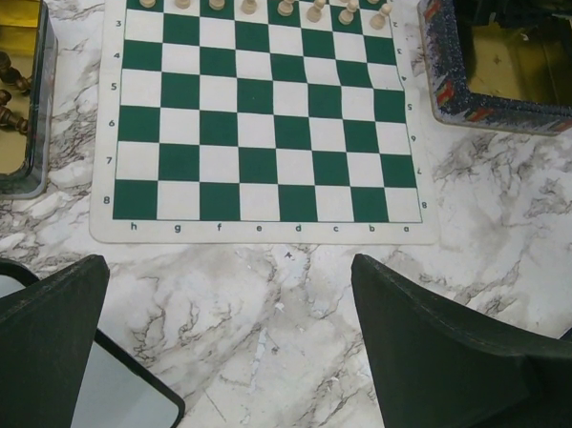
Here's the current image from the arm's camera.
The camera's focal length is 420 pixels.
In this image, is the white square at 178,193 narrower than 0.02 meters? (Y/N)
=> N
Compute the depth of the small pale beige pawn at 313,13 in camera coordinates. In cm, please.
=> 45.4 centimeters
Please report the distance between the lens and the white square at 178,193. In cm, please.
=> 37.3 centimeters
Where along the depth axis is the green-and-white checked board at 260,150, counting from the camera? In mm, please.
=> 401 millimeters
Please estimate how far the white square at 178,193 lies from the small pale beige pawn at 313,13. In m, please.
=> 0.256 meters
